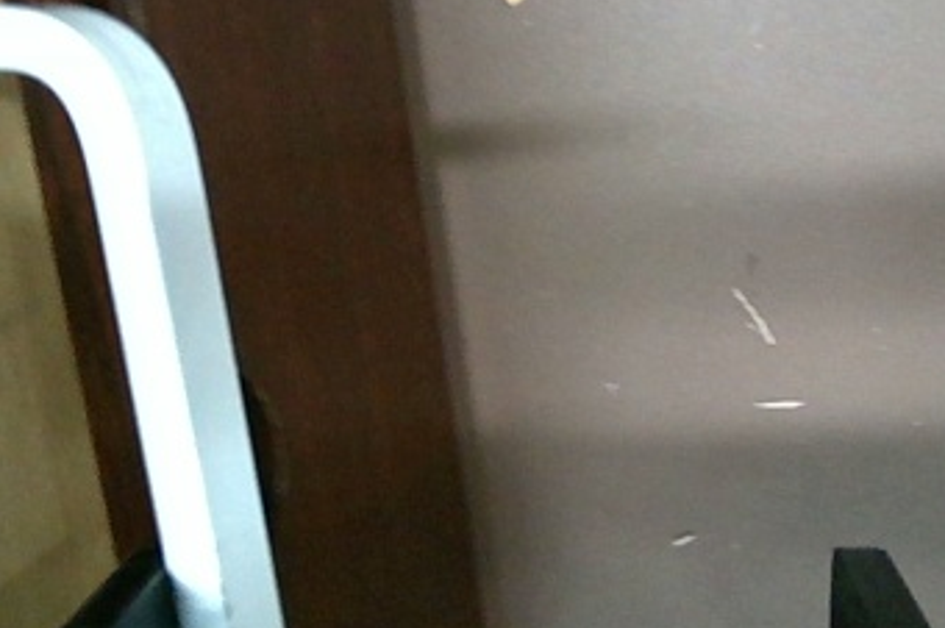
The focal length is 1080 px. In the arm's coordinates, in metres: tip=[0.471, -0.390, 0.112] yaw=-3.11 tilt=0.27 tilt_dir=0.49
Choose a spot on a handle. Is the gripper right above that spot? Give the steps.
Handle: at (187, 407)
Where the gripper would land: (656, 317)
Error right in the picture ≈ -0.028 m
Error up in the picture ≈ 0.041 m, ignoring height (the point only appears below the landing spot because of the viewpoint)
Picture right, in the arm's axes = (cos(yaw), sin(yaw)) = (cos(-3.11), sin(-3.11)) = (-1.000, -0.032)
Picture up, in the arm's axes = (-sin(yaw), cos(yaw)) = (0.032, -1.000)
Move = error right * picture right + error up * picture up = -0.028 * (-1.000, -0.032) + 0.041 * (0.032, -1.000) = (0.029, -0.040) m
Goal = tip + move = (0.471, -0.390) + (0.029, -0.040) = (0.500, -0.430) m
Length of the move = sqrt(0.029^2 + (-0.040)^2) = 0.049 m
Lined up (within 0.02 m)? 0.049 >= 0.02, so no
